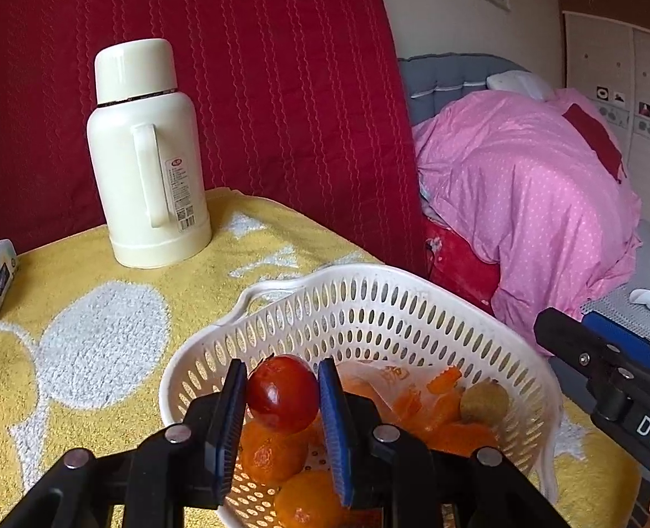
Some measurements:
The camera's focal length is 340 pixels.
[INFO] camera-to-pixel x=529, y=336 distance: 88.1 centimeters
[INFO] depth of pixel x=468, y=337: 18.8 centimeters
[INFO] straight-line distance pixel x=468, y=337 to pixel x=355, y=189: 89.3 centimeters
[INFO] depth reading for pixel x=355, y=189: 103.9 centimeters
